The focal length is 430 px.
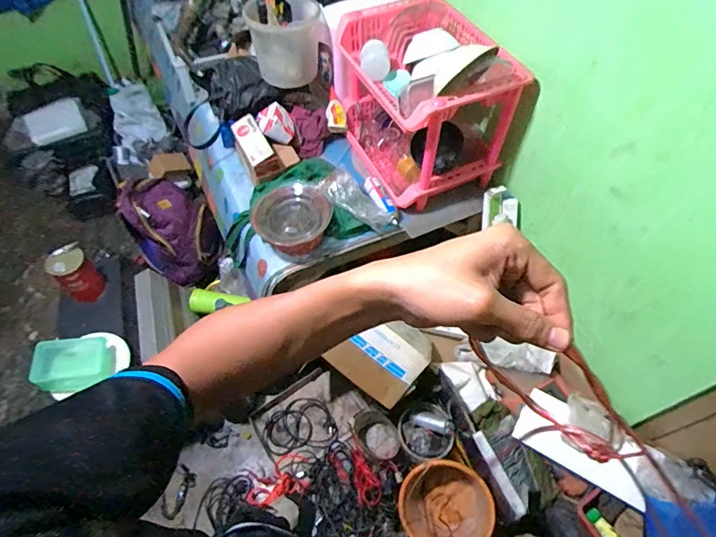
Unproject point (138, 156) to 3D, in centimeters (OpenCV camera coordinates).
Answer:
(-101.1, -51.8, 197.4)

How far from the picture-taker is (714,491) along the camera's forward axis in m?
0.930

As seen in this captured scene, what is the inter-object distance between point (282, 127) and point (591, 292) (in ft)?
3.050

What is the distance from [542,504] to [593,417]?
26.5 centimetres

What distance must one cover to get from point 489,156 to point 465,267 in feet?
3.193

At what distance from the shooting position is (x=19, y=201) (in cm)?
198.0

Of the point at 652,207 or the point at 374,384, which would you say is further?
the point at 374,384

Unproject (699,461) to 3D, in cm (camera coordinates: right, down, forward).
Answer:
(76.2, 43.0, 95.6)

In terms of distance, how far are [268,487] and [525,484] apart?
74.8 cm

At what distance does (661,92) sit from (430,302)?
773mm

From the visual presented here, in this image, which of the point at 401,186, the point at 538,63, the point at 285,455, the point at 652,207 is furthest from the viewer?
the point at 285,455

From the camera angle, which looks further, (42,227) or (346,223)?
(42,227)

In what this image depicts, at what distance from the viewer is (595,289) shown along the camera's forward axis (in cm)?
104.0

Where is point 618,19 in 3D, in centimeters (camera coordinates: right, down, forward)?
(47.6, -45.5, 78.3)

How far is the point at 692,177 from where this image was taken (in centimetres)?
76.5

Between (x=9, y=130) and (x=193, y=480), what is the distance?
1.702 meters

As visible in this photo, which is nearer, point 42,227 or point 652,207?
point 652,207

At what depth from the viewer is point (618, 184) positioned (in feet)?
2.956

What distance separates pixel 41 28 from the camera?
2.172 meters

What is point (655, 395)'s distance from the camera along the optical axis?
1004 mm

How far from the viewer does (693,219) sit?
78.8cm

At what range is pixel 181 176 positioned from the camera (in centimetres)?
180.7

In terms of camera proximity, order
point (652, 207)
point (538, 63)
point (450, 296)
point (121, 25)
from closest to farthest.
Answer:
1. point (450, 296)
2. point (652, 207)
3. point (538, 63)
4. point (121, 25)
